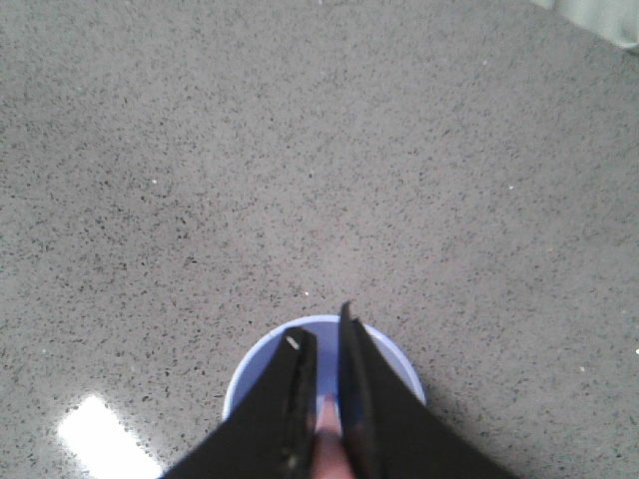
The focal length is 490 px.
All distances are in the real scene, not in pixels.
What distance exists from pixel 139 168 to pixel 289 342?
0.309 meters

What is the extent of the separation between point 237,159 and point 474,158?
185mm

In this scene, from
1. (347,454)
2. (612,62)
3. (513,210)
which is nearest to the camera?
(347,454)

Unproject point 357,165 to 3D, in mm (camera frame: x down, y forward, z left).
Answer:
(-49, 380, -32)

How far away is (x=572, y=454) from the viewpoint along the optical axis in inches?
11.10

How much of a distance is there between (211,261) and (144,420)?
105 millimetres

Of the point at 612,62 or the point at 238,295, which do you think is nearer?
the point at 238,295

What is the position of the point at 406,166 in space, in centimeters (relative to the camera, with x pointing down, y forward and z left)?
(-4.8, 38.0, -7.0)

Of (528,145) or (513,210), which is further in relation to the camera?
(528,145)

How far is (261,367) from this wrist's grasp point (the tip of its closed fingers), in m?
0.097

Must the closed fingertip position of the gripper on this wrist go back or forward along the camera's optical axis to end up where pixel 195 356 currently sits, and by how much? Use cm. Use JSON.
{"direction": "forward", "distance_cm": 19.0}

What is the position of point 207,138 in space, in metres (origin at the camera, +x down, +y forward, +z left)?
(-0.071, 0.390, 0.086)

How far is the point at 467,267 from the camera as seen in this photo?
339 millimetres

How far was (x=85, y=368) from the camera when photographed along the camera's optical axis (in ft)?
0.992

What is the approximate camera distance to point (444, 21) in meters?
0.460

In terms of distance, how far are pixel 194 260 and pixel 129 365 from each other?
0.254 ft

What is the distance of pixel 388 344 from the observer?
211mm

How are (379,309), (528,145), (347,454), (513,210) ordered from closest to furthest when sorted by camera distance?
(347,454), (379,309), (513,210), (528,145)

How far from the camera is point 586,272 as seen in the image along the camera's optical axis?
0.338 m

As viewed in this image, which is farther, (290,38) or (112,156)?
(290,38)

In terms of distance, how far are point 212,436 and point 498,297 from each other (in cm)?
29.1

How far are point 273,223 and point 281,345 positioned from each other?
25.5 cm

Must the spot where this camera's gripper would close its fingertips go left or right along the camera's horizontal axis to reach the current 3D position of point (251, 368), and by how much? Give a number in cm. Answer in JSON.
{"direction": "left", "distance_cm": 3.0}

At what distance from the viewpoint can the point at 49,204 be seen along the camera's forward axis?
0.358 m

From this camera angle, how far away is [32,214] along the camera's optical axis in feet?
1.162

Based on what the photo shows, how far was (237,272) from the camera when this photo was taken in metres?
0.334

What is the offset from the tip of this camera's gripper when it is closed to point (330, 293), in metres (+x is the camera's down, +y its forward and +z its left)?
(0.012, 0.211, -0.007)
